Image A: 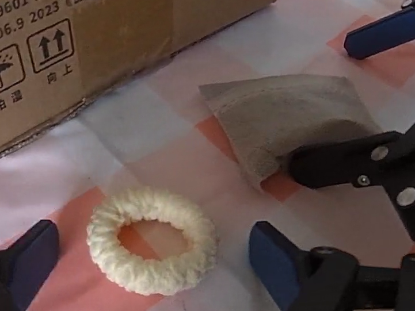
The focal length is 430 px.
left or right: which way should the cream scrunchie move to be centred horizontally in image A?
Right

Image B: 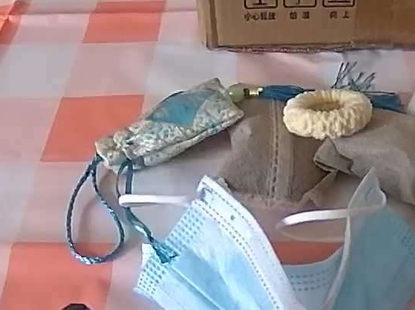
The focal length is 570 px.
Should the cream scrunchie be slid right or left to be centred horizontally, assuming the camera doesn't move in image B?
Left

